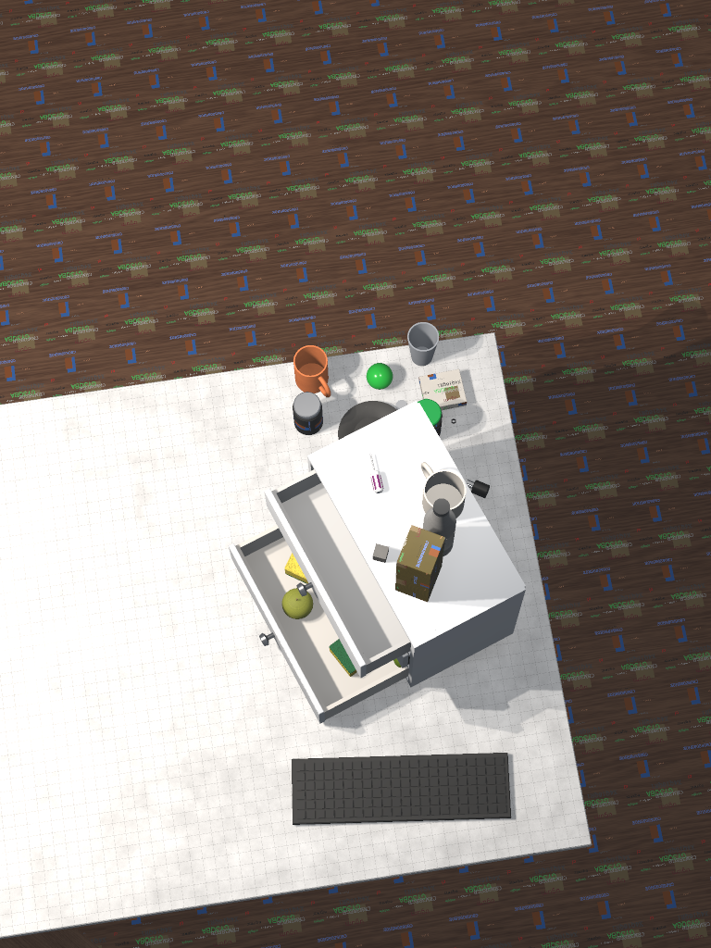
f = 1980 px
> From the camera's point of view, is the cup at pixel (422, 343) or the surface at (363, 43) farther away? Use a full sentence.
Between the surface at (363, 43) and the cup at pixel (422, 343), the greater distance from the camera belongs to the surface at (363, 43).
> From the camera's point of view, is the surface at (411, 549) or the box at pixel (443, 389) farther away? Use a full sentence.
Between the box at pixel (443, 389) and the surface at (411, 549), the greater distance from the camera belongs to the box at pixel (443, 389).
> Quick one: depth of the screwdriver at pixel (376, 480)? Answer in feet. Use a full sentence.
The screwdriver at pixel (376, 480) appears at a camera distance of 12.4 ft.
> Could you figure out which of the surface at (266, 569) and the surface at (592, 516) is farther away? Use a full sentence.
Checking the surface at (266, 569) against the surface at (592, 516), the farther from the camera turns out to be the surface at (592, 516).
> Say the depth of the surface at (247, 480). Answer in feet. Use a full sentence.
In camera coordinates, the surface at (247, 480) has a depth of 13.7 ft.
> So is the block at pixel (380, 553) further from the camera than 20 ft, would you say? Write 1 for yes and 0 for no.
0
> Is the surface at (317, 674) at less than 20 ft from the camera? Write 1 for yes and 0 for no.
1
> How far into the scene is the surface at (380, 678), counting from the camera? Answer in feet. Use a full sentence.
From where the picture was taken, the surface at (380, 678) is about 12.9 ft away.
